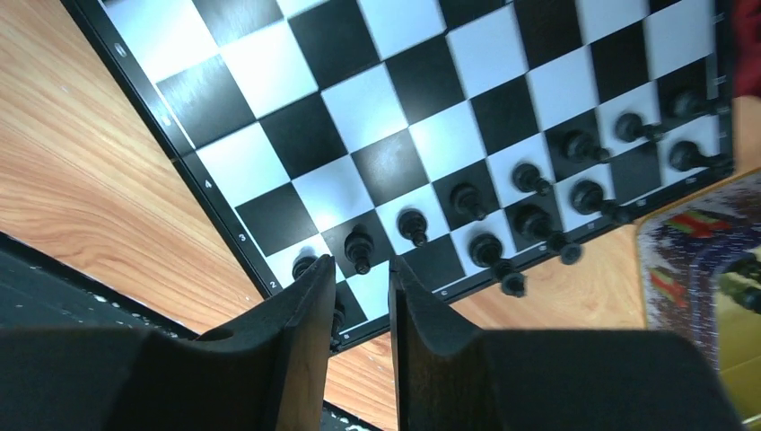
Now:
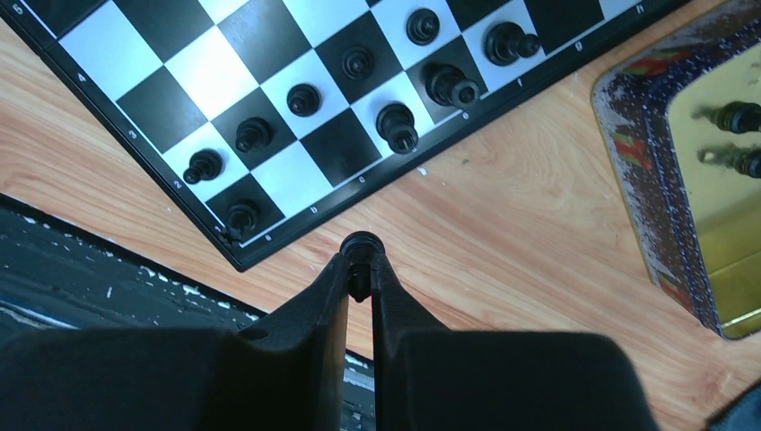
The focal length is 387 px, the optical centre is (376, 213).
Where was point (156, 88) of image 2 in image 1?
[277, 200]
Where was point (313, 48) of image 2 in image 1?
[430, 182]
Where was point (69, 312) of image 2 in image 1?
hidden
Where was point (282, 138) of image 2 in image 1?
[383, 253]
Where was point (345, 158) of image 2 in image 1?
[434, 274]
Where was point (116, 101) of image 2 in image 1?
[235, 208]
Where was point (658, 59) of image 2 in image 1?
[699, 221]
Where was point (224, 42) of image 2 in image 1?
[353, 169]
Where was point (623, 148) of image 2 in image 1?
[658, 282]
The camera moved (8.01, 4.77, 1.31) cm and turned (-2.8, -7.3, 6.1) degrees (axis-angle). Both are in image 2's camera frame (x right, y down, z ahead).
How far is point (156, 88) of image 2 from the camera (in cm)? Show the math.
Match in image 1: (277, 200)
Lens distortion: small
Without the rotation = (277, 200) rotated by (2.8, 7.3, -6.1) degrees = (326, 189)
Shift in x = 326 - 156 = 170 px
Pixels from centre = 326 - 376 = -50 px
Depth = (focal length * move right - pixels from centre * move ahead) / shift = (387 * 8.01 - (-50) * 1.31) / 170 = (3099.87 - (-65.5)) / 170 = 3165.37 / 170 = 18.6 cm
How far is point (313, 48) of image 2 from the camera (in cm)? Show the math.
Match in image 1: (430, 182)
Lens distortion: small
Without the rotation = (430, 182) rotated by (2.8, 7.3, -6.1) degrees = (477, 153)
Shift in x = 477 - 313 = 164 px
Pixels from centre = 477 - 376 = 101 px
Depth = (focal length * move right - pixels from centre * move ahead) / shift = (387 * 8.01 - 101 * 1.31) / 164 = (3099.87 - 132.31) / 164 = 2967.56 / 164 = 18.1 cm
